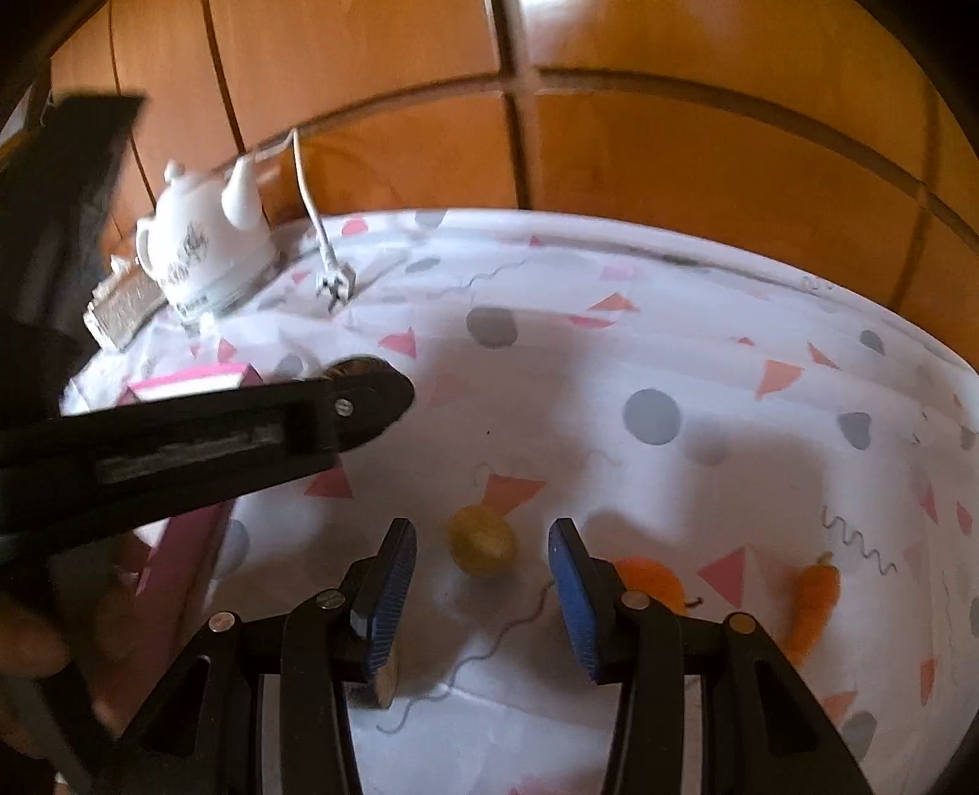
The small yellow round fruit seen at <481, 541> — how wide is it in reality? Tell me briefly.
Answer: The small yellow round fruit seen at <481, 541>: about 0.9 inches.
ok so the small yellow round fruit seen at <481, 541> and the pink box seen at <190, 380>, which one is further away from the camera in this shot
Answer in a sentence.
Answer: The pink box is farther.
